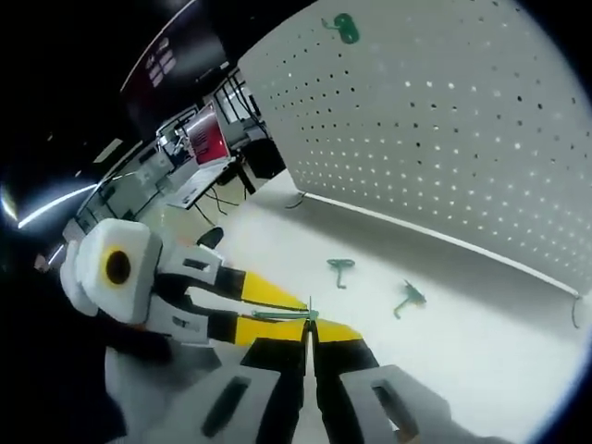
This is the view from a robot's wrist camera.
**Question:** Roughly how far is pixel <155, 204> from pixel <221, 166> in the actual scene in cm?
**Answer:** Approximately 532.5 centimeters

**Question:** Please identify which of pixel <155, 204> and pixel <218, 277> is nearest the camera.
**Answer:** Pixel <218, 277>

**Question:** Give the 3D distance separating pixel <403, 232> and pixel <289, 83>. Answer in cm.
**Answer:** Approximately 31.6 centimeters

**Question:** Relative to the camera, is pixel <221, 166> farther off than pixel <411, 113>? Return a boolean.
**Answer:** True

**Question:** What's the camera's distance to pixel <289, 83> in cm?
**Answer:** Approximately 26.1 centimeters

